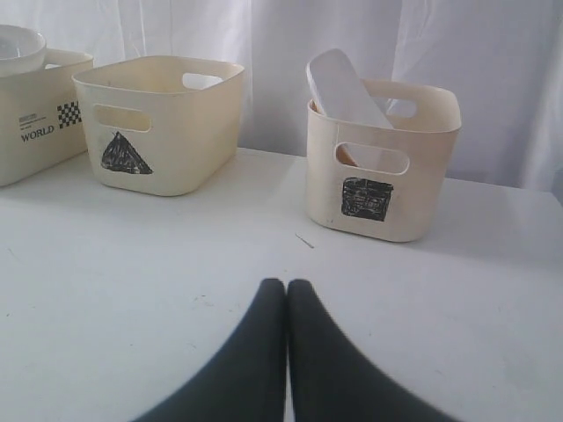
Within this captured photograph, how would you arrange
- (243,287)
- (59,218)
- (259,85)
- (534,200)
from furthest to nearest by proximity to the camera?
1. (259,85)
2. (534,200)
3. (59,218)
4. (243,287)

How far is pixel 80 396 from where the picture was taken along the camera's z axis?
313mm

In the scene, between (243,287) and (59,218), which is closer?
(243,287)

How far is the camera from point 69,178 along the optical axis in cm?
60.2

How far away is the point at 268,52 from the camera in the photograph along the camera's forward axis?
77.0cm

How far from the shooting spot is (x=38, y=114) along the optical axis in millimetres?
582

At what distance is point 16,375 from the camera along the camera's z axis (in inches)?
12.70

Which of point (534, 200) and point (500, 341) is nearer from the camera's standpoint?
point (500, 341)

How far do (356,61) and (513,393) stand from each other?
55.3cm

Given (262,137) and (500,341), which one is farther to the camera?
(262,137)

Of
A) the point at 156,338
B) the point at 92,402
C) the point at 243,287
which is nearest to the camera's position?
the point at 92,402

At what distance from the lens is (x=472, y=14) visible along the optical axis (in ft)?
2.20

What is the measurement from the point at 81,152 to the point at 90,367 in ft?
1.42

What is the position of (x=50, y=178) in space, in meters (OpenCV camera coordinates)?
(-0.314, -0.022, 0.596)

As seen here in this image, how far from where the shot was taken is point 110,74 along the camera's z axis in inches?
24.92

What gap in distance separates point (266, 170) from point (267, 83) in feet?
0.62

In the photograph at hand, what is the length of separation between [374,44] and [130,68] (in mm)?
393

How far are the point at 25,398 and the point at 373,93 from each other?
1.861 ft

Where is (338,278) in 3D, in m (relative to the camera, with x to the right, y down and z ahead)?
(0.060, 0.089, 0.456)

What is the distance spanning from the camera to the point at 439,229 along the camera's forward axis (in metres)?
0.57

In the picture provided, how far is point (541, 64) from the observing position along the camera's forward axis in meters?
0.68

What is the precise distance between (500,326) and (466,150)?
1.374 ft

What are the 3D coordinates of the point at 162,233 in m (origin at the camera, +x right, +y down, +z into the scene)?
(-0.138, 0.046, 0.506)
